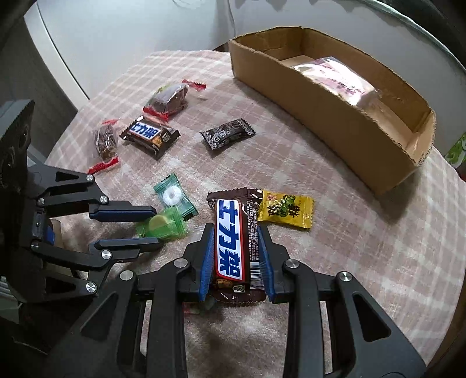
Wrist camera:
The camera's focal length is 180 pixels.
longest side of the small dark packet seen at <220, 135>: 4.9 centimeters.
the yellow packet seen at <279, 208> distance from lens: 13.6 centimeters.
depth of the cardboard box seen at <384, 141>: 9.5 centimeters.
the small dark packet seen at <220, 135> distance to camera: 17.3 centimeters.
